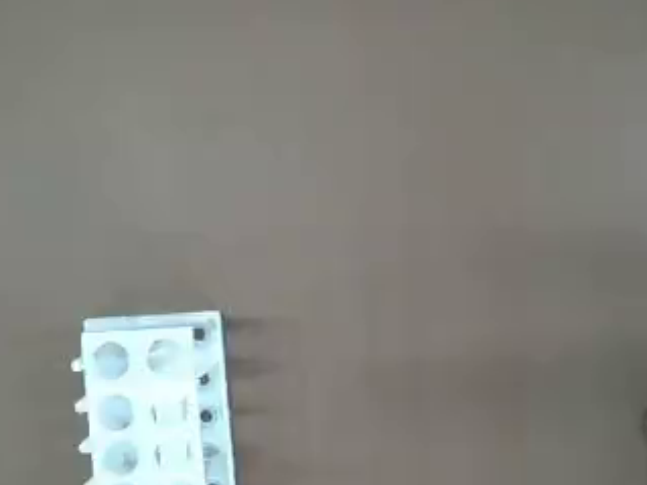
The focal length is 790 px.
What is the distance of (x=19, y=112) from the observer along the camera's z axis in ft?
1.911

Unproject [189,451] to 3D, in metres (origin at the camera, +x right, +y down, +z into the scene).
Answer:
(-0.084, 0.131, 0.487)

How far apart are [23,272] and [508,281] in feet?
1.166

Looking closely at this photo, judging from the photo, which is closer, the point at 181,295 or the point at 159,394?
the point at 159,394

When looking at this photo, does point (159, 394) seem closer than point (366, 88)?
Yes

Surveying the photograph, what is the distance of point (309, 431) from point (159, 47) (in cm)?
29.8

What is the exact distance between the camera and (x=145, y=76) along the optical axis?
0.576 meters

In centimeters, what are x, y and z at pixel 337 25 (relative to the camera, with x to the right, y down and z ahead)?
(1.0, -15.2, 56.6)

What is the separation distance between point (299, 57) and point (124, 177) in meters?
0.152

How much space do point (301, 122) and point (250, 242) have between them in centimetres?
9.3

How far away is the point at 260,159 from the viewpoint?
0.572 metres

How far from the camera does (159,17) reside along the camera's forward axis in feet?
1.883

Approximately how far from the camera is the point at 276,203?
0.572 m

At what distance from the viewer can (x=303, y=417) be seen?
1.884 feet

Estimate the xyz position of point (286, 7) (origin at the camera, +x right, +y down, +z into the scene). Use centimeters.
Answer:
(-2.6, -16.5, 56.8)

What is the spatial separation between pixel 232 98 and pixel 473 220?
0.193 metres

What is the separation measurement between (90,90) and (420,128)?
0.239 m

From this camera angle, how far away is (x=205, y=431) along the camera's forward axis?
570mm

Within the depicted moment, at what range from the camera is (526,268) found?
561mm

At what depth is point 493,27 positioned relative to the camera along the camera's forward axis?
0.559 metres
